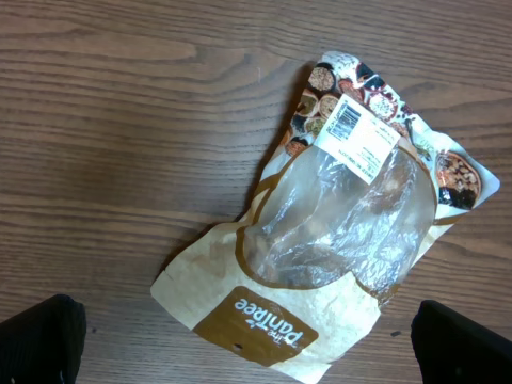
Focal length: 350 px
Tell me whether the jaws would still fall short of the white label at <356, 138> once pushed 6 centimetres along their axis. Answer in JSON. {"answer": true}
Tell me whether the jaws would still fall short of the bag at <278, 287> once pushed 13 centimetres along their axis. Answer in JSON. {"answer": false}
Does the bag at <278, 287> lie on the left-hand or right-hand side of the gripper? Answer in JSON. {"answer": "right"}
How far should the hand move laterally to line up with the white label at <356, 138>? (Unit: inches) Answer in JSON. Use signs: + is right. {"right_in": 2.7}
